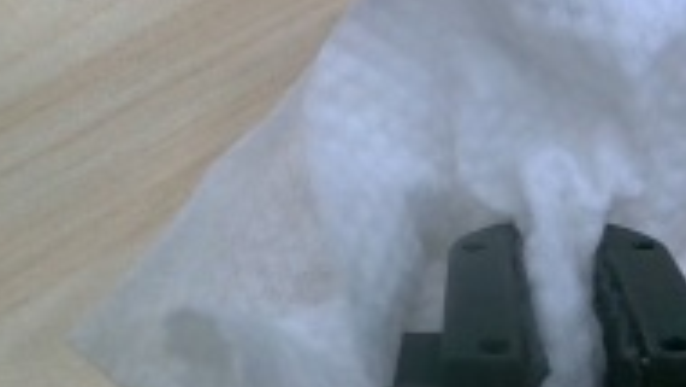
Query: Tell me the distance from the viewpoint to pixel (45, 280). Answer in a sentence.
Result: The camera's distance to pixel (45, 280) comes out to 11.2 cm.
Query: How far from the camera would you say pixel (384, 88) is? Answer in a sentence.
Result: The distance between the lens and pixel (384, 88) is 9.2 cm.
Query: Give the 3D distance separating pixel (384, 88) and pixel (485, 92). Answer in a sentence.
Result: Pixel (384, 88) and pixel (485, 92) sit about 1.2 cm from each other.
